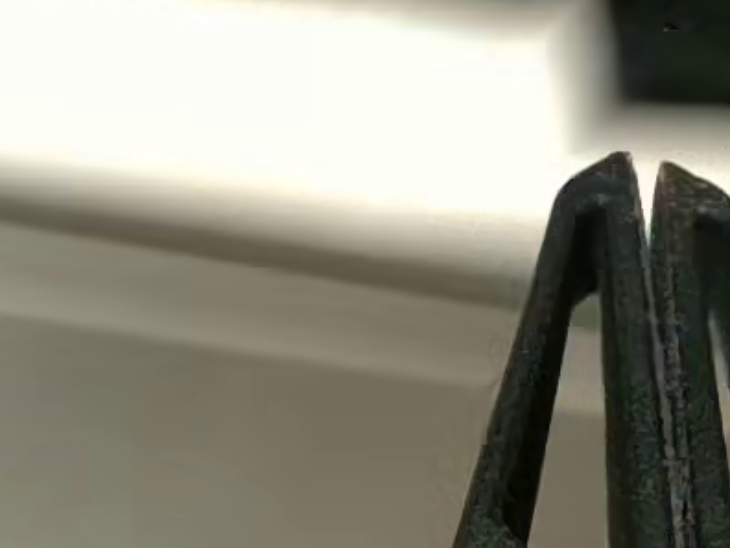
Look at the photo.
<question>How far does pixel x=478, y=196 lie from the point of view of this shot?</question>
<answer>From where the picture was taken, pixel x=478, y=196 is about 281 mm away.</answer>
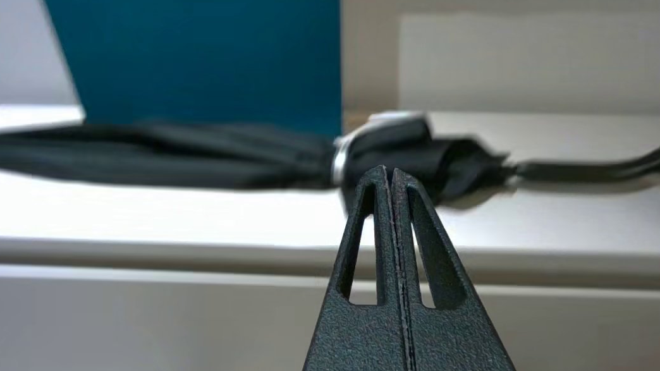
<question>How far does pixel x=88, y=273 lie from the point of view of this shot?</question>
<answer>From where the picture was taken, pixel x=88, y=273 is about 412 mm away.</answer>
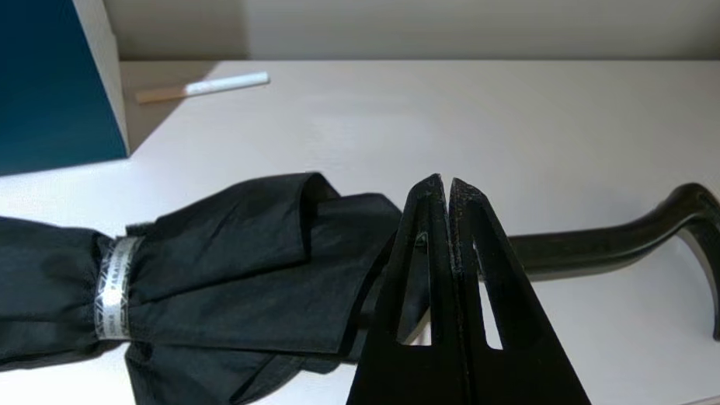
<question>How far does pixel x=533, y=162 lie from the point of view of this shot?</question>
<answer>From where the picture was taken, pixel x=533, y=162 is about 354 mm away.</answer>
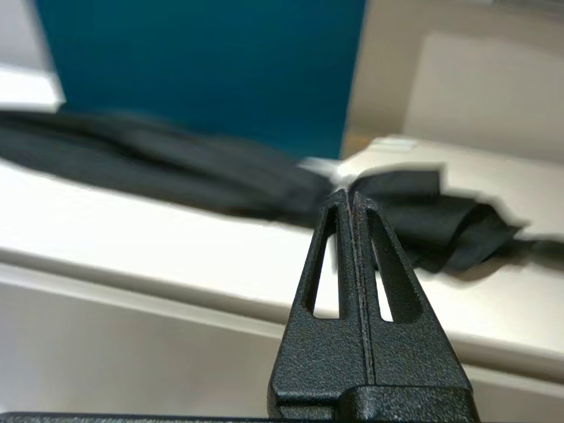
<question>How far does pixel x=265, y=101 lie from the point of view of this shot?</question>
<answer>From where the picture was taken, pixel x=265, y=101 is about 406 mm away.</answer>
